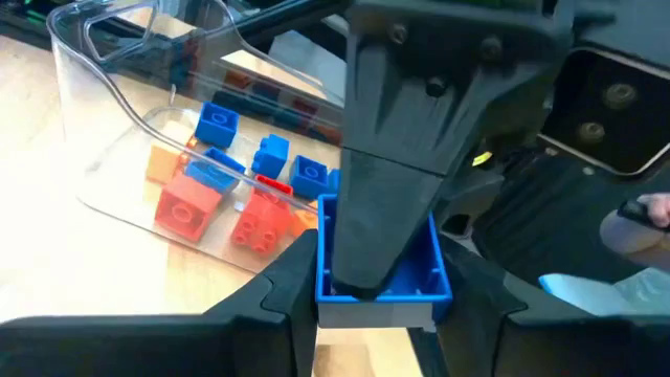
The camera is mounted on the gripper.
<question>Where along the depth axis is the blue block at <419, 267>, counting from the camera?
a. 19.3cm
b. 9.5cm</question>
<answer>b</answer>
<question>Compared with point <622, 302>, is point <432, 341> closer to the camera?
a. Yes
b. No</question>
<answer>a</answer>
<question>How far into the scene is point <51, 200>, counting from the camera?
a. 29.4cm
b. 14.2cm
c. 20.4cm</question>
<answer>c</answer>
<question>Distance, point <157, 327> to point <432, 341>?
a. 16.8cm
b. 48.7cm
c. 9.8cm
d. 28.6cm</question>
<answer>d</answer>
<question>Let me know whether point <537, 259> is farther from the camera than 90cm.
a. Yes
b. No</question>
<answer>a</answer>
